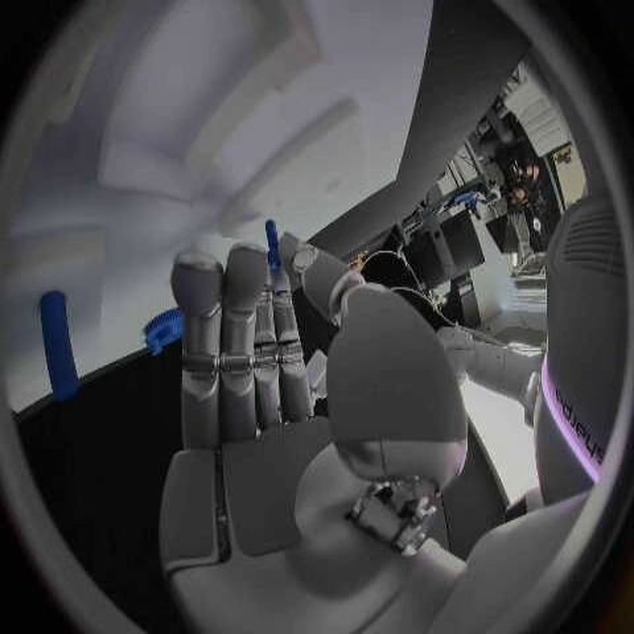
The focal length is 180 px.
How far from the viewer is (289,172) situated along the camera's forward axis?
99mm

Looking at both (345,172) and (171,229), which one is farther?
(345,172)

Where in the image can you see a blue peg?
[272, 243]

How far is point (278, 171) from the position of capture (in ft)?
0.301

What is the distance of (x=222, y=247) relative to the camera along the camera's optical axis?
136 millimetres

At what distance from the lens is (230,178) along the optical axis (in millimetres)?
80

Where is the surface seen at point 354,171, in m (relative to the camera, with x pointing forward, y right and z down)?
(0.136, 0.038, -0.103)

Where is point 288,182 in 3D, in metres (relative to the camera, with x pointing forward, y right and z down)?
(0.109, -0.016, -0.073)

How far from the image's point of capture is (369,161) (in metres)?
0.131

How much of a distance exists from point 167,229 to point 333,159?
11.5 centimetres

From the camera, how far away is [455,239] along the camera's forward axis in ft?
2.744

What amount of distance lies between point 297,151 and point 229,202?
0.049 m

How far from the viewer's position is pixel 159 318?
160mm

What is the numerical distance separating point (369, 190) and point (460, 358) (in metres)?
0.394

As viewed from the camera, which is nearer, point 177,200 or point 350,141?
point 177,200

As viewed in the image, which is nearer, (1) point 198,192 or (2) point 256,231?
(1) point 198,192

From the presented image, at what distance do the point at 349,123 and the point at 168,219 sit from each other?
113mm

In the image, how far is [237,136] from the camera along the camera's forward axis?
0.195 ft

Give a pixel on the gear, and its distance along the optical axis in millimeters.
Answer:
[164,329], 174 millimeters
